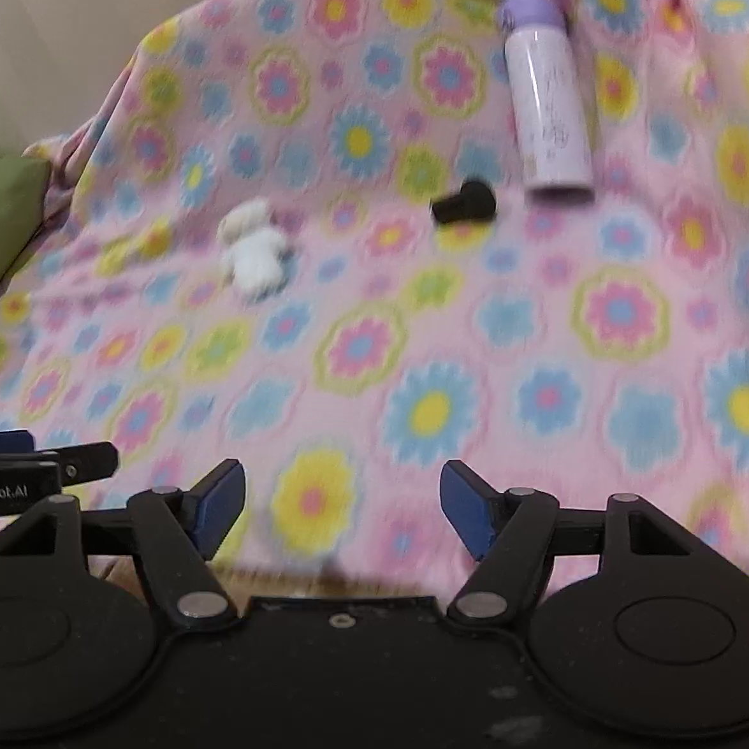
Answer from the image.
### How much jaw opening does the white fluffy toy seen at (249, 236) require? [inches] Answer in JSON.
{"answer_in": 3}

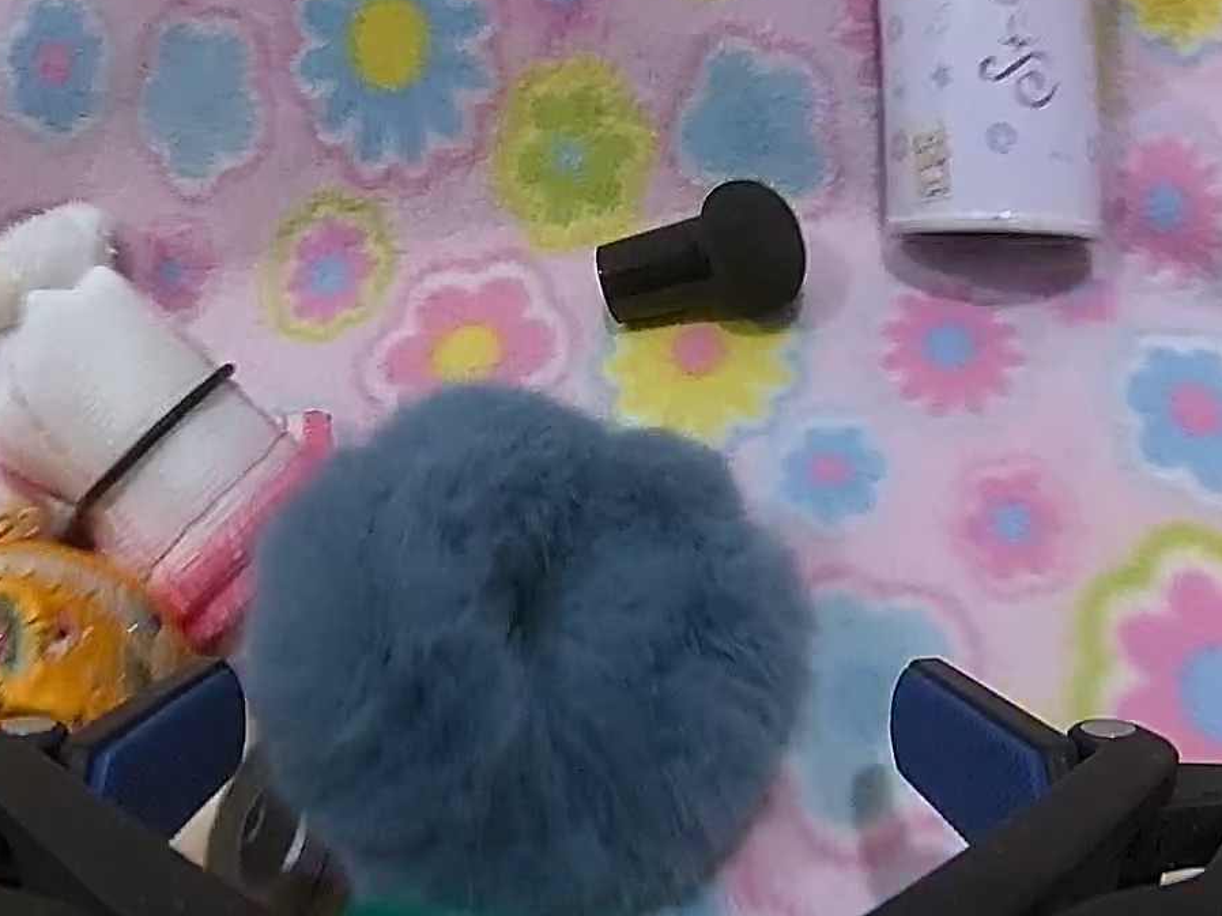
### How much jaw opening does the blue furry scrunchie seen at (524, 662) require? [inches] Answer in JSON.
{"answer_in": 4}

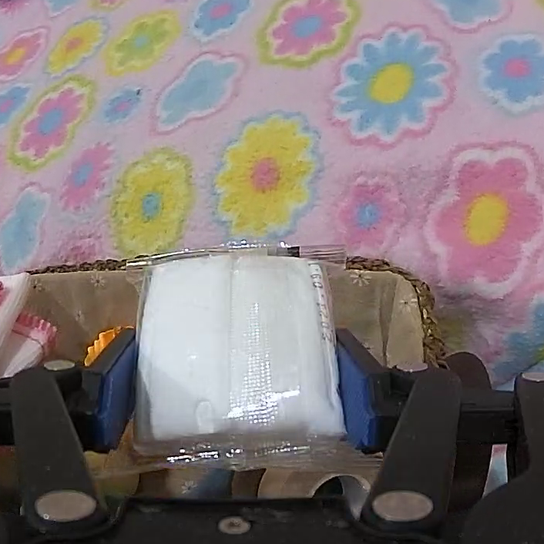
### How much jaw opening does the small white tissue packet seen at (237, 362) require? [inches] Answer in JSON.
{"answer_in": 2}

